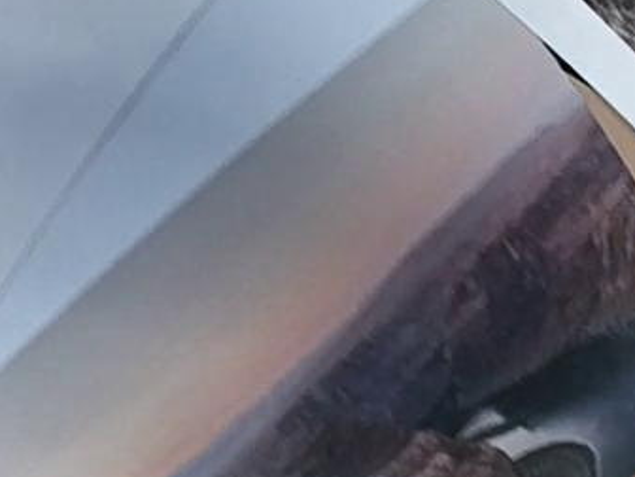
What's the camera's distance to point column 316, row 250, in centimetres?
17.5

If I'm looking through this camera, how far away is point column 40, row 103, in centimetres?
15.2

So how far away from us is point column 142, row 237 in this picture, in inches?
6.3

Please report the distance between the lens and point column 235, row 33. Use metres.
0.169

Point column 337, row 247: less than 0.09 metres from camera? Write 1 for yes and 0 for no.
0

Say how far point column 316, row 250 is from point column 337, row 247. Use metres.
0.006

